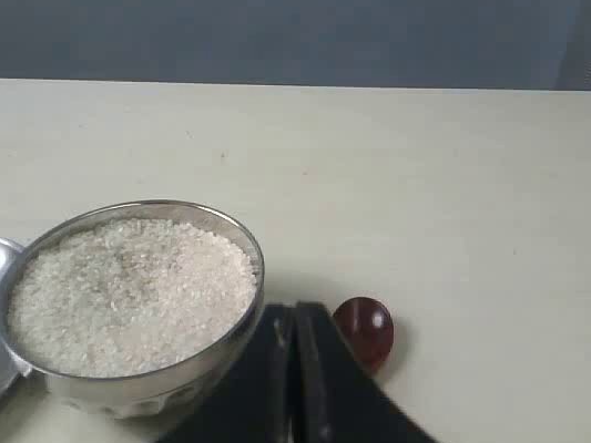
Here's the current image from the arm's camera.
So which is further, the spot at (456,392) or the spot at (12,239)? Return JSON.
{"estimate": "spot at (12,239)"}

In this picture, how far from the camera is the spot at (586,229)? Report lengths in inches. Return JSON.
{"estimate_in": 17.5}

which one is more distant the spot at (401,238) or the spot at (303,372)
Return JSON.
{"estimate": "spot at (401,238)"}

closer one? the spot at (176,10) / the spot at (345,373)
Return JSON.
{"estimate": "spot at (345,373)"}

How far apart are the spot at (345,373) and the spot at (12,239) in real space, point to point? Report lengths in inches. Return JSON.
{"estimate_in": 16.0}

